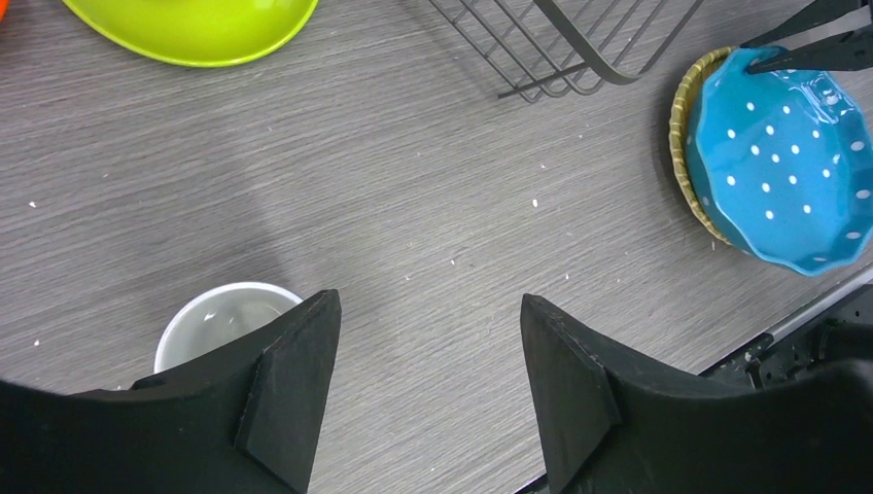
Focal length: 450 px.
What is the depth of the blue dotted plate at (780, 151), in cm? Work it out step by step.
True size ≈ 17.8 cm
Opposite edges: (779, 47), (779, 263)
Apparent size = 263 - 47 = 216 px
Distance from the camera = focal length * true size / apparent size = 450 * 17.8 / 216 = 37.1 cm
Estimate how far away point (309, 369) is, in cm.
11.6
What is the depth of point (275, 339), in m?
0.101
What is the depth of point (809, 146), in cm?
39.3
